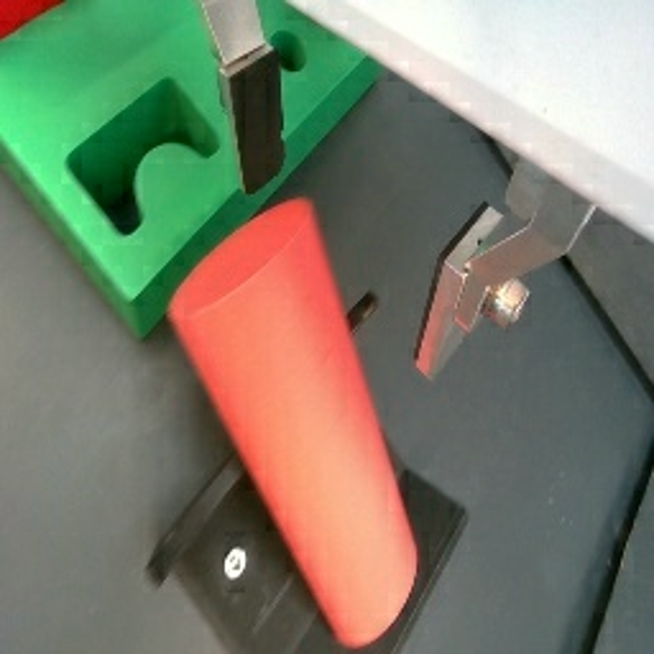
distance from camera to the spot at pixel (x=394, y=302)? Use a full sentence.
The camera sees the spot at pixel (x=394, y=302) at a depth of 0.272 meters.
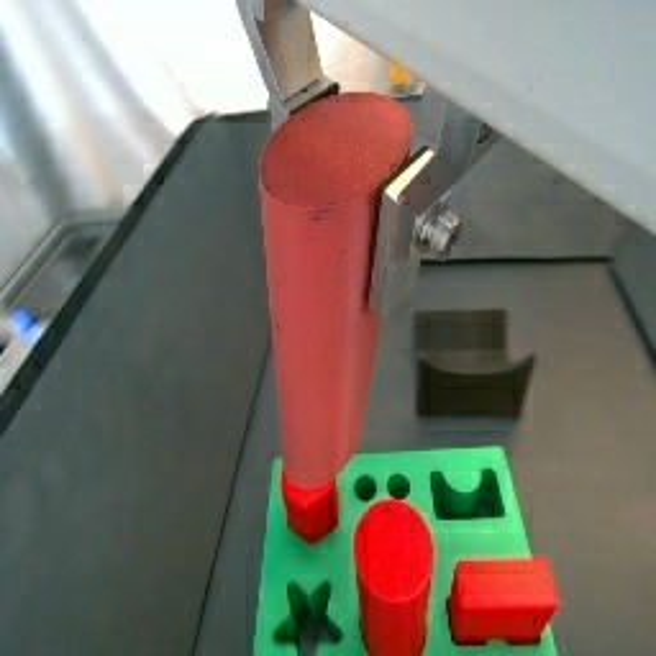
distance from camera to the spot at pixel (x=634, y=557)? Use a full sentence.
The camera sees the spot at pixel (x=634, y=557) at a depth of 0.367 meters.
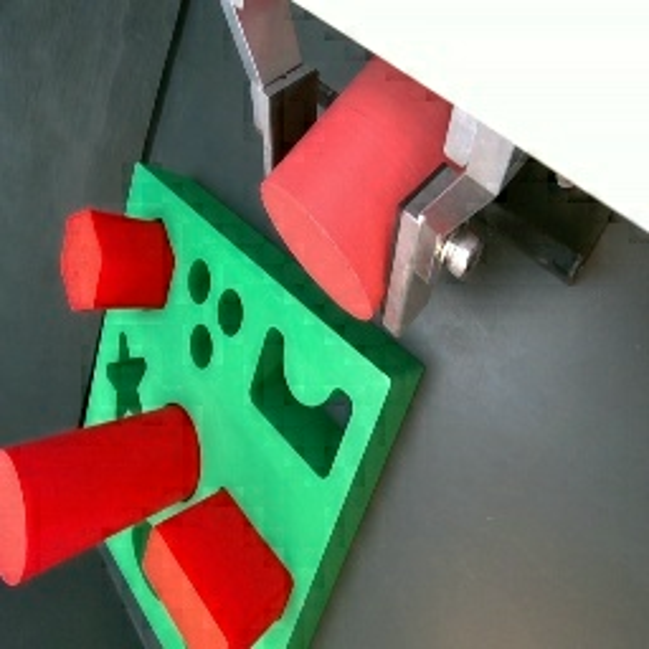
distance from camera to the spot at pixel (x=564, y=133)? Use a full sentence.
The camera sees the spot at pixel (x=564, y=133) at a depth of 0.065 meters.
